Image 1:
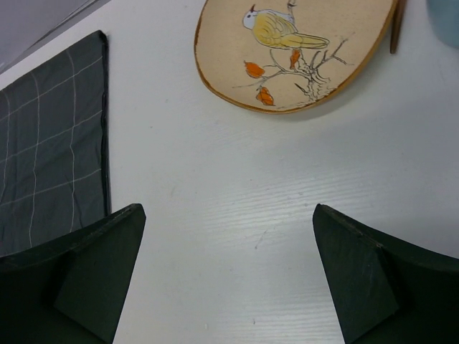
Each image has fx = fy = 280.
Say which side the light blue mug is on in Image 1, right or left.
Right.
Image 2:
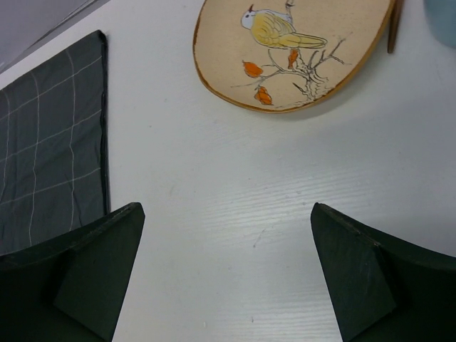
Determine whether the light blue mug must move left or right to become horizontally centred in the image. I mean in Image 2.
Left.
